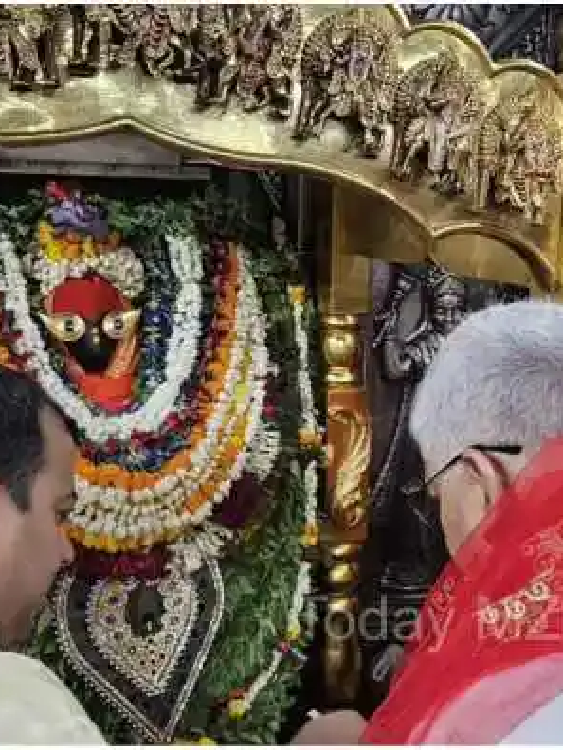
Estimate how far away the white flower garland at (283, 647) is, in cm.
191.2
